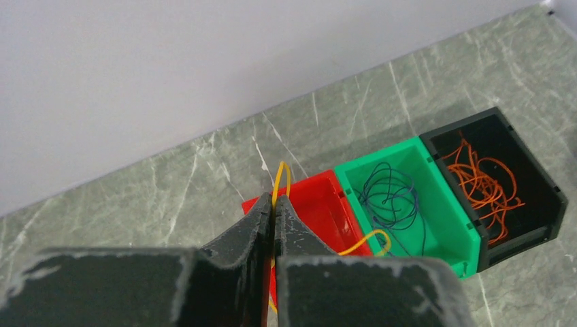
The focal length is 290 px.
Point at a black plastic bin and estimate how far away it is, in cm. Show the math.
Position in the image: (533, 219)
Opposite edges: (471, 116), (528, 248)
Size in pixels = sqrt((528 - 471)^2 + (248 - 116)^2) = 144 px
Actual size: about 18.1 cm
Distance from the camera = focal length * actual size / size in pixels = 290 * 18.1 / 144 = 36.5 cm
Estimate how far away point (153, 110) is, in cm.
38.7
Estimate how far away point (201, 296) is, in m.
0.04
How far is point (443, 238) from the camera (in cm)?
38.6
